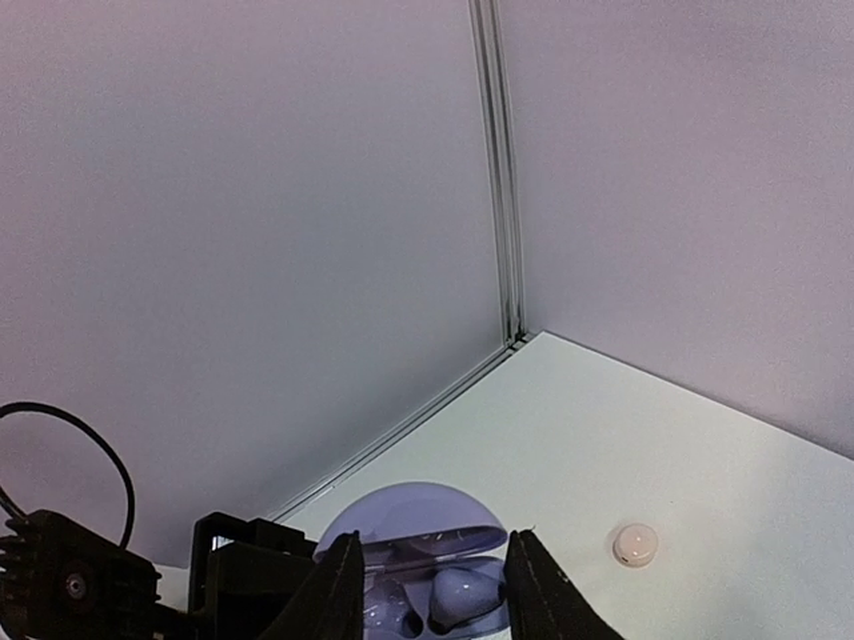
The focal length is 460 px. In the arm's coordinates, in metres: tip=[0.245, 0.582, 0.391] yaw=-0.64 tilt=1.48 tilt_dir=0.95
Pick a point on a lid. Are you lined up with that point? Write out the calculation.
Lid: pixel (414, 526)
Going straight down, the gripper lands at: (434, 553)
Gap right in the picture ≈ -0.004 m
Gap up in the picture ≈ 0.003 m
Picture right, in the arm's axes = (cos(yaw), sin(yaw)) = (cos(-0.64), sin(-0.64)) = (0.802, -0.597)
Picture up, in the arm's axes = (-sin(yaw), cos(yaw)) = (0.597, 0.802)
Move = gap right × picture right + gap up × picture up = -0.004 × (0.802, -0.597) + 0.003 × (0.597, 0.802) = (-0.001, 0.005) m
Target = tip + move = (0.245, 0.582) + (-0.001, 0.005) = (0.244, 0.587) m
Distance to move = √((-0.001)² + 0.005²) = 0.005 m
Lined up (within 0.02 m)? 0.005 < 0.02, so yes
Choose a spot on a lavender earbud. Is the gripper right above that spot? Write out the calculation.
Lavender earbud: pixel (467, 594)
Going straight down, the gripper lands at: (434, 553)
Gap right in the picture ≈ 0.005 m
Gap up in the picture ≈ -0.007 m
Picture right, in the arm's axes = (cos(yaw), sin(yaw)) = (cos(-0.64), sin(-0.64)) = (0.802, -0.597)
Picture up, in the arm's axes = (-sin(yaw), cos(yaw)) = (0.597, 0.802)
Move = gap right × picture right + gap up × picture up = 0.005 × (0.802, -0.597) + (-0.007) × (0.597, 0.802) = (0.000, -0.009) m
Target = tip + move = (0.245, 0.582) + (0.000, -0.009) = (0.245, 0.573) m
Distance to move = √(0.000² + (-0.009)²) = 0.009 m
Lined up (within 0.02 m)? 0.009 < 0.02, so yes
